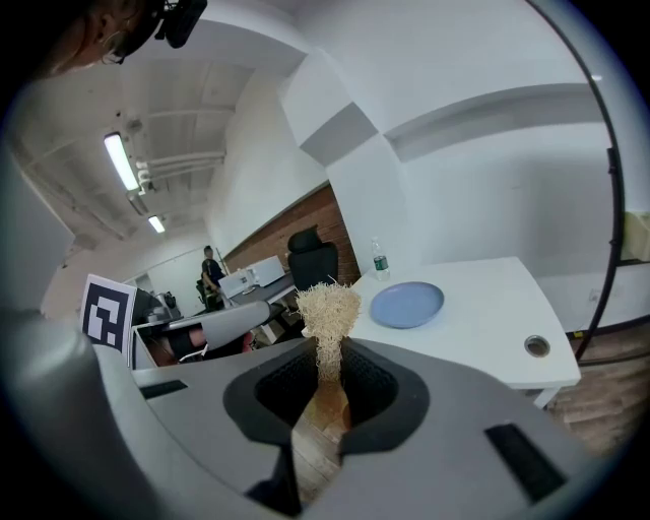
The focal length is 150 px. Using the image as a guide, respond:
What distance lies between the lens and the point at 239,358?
6.2cm

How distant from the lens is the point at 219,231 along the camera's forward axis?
10.051 feet

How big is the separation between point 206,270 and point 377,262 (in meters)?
3.066

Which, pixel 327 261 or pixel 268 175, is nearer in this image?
pixel 327 261

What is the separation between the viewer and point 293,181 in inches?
46.87

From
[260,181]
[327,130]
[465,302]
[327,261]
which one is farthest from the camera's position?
[260,181]

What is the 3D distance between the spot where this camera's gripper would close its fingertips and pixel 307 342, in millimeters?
20

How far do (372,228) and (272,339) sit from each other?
1118mm

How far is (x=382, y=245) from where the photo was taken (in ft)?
2.791

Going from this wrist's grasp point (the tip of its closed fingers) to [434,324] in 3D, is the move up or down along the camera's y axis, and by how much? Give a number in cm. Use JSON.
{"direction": "down", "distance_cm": 12.3}

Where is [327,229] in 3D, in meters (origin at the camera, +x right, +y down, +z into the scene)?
(-0.020, -0.285, 1.342)

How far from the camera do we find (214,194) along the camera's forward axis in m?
2.577

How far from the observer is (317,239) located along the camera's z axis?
106.2 cm

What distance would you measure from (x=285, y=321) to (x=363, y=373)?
1.182 meters

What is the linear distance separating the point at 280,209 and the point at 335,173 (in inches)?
30.16

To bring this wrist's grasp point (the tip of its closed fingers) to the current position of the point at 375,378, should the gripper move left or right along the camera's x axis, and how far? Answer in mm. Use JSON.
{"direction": "right", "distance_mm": 29}

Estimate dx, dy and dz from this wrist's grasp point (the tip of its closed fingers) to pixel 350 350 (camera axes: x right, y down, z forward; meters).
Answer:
(0.019, -0.001, -0.025)

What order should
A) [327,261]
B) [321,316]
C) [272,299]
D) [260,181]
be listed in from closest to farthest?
[321,316] < [327,261] < [272,299] < [260,181]

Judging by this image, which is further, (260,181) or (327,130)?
(260,181)

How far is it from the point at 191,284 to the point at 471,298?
554.4cm

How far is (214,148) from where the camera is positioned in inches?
65.42

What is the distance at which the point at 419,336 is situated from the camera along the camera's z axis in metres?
0.346

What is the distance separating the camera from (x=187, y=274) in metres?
3.527

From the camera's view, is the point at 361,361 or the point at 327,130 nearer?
the point at 361,361

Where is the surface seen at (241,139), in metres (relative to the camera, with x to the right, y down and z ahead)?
(-1.073, -1.474, 1.425)

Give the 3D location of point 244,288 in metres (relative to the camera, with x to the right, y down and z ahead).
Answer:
(-0.931, 0.302, 1.537)

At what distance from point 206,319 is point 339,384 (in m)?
0.125
